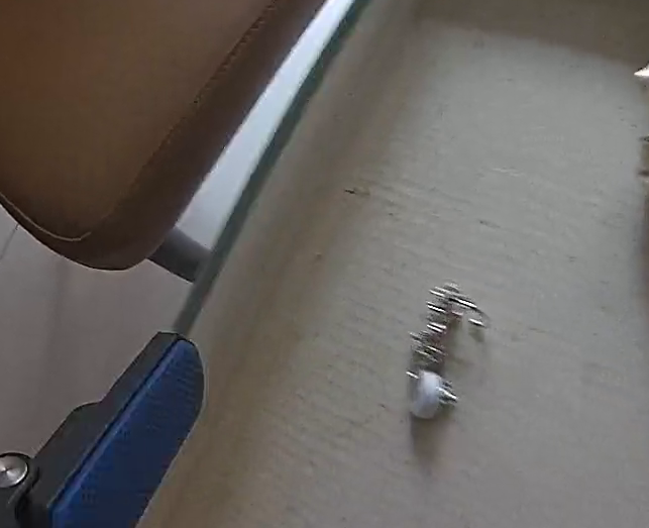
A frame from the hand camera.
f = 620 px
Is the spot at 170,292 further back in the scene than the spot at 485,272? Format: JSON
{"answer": true}
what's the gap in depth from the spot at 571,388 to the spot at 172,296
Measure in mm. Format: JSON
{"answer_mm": 704}
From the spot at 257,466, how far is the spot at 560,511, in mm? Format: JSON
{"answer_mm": 83}
